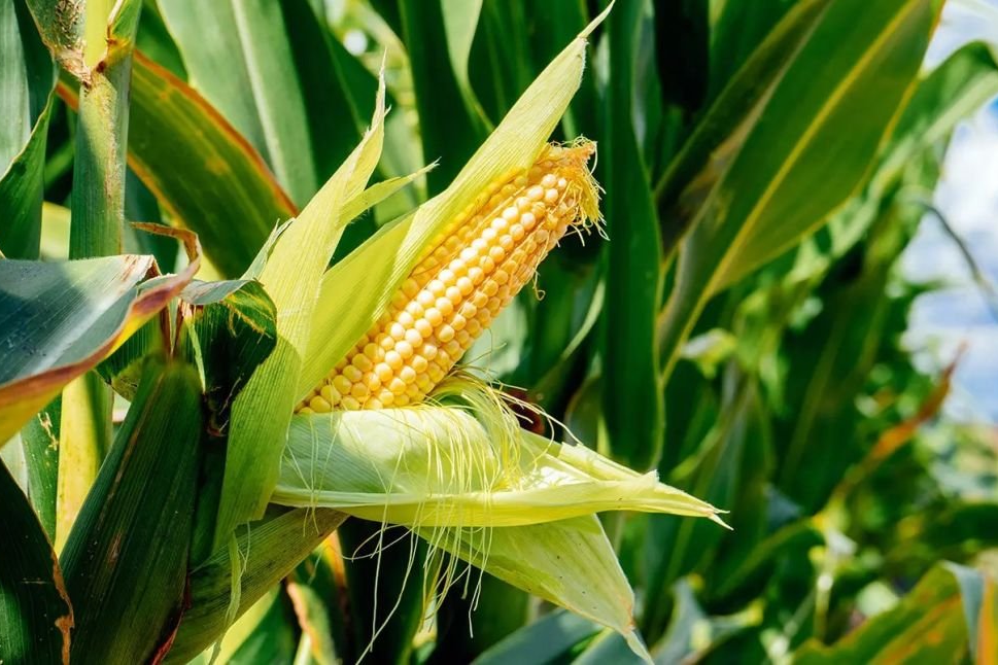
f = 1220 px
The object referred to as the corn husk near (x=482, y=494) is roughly 195 millimeters long.
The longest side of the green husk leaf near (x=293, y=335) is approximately 205 millimeters.
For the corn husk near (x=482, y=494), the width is 70 millimeters.
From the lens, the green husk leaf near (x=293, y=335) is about 510 millimeters away.
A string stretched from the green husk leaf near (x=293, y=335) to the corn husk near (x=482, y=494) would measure 105 millimeters.
